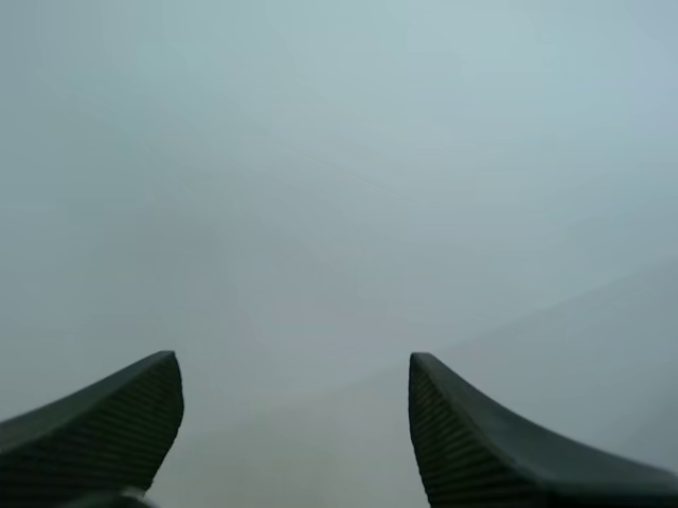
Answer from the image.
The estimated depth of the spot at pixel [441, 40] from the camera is 0.271 m.
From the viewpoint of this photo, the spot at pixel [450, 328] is 0.359 m away.
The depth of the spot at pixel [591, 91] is 0.281 m.
